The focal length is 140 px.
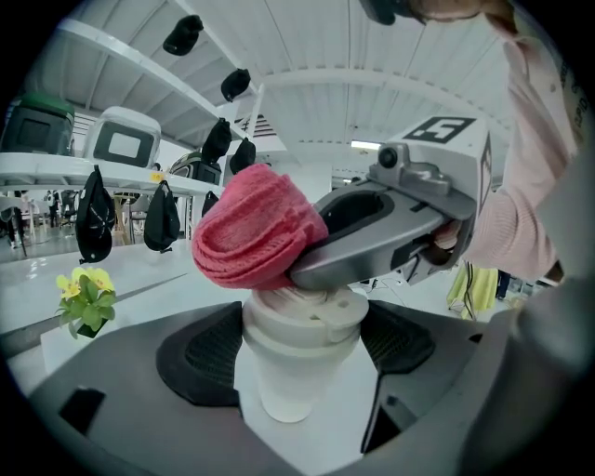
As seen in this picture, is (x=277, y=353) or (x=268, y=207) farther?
(x=268, y=207)

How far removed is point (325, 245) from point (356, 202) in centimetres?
6.3

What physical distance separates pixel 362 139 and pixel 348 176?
7.017 feet

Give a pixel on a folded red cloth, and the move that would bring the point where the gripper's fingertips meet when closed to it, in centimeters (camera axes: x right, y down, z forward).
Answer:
(256, 231), offset (-3.5, -5.6, -2.6)

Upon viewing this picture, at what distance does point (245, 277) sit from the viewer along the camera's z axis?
80 millimetres

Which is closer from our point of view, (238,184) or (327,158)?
(238,184)

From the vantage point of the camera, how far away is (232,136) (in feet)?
2.583

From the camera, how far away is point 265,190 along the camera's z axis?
0.084m

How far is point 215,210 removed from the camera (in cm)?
8.9

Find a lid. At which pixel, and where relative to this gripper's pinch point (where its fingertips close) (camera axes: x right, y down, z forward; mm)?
(296, 349), offset (-10, -7, -62)

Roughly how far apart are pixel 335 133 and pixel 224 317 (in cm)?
365.6

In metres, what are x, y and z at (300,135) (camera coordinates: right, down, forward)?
(0.006, -2.426, 2.983)

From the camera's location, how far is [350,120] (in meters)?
2.189

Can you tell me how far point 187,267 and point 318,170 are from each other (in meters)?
4.729

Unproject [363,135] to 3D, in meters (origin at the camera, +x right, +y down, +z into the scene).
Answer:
(1.387, -2.225, 2.581)

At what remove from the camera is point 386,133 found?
7.512ft

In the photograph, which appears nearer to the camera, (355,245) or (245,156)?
(355,245)

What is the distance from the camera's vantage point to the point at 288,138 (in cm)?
297.5

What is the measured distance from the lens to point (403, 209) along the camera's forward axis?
96 mm
